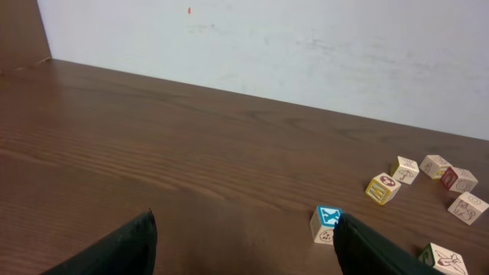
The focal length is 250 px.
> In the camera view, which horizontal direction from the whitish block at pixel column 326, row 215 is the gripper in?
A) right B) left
B)
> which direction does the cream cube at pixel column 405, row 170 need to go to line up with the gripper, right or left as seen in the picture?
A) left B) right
A)
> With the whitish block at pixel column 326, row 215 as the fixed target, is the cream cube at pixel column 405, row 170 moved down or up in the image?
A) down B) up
A)
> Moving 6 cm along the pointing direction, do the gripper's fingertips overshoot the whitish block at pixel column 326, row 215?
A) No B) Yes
A)
